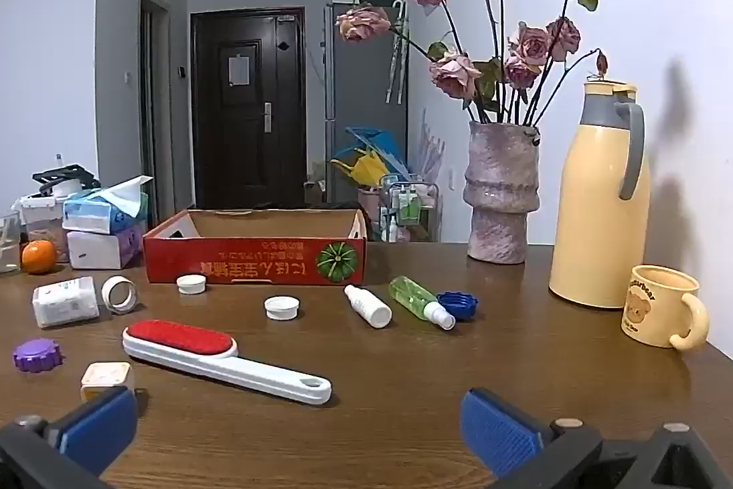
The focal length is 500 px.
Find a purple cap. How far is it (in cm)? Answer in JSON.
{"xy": [36, 354], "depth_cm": 46.9}
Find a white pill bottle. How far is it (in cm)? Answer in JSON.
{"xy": [65, 300], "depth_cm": 57.4}
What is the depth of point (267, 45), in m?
4.719
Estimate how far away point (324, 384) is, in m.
0.425
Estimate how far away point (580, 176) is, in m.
0.599
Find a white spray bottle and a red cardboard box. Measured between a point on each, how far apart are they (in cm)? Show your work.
White spray bottle: pixel (367, 303), depth ≈ 58.8 cm
Red cardboard box: pixel (256, 249), depth ≈ 71.1 cm
Offset across the image ≈ 16.0 cm
Depth offset = 71.1 − 58.8 = 12.3 cm
Straight-line distance = √(offset across the image² + depth offset²) = √(16.0² + 12.3²) = 20.2 cm
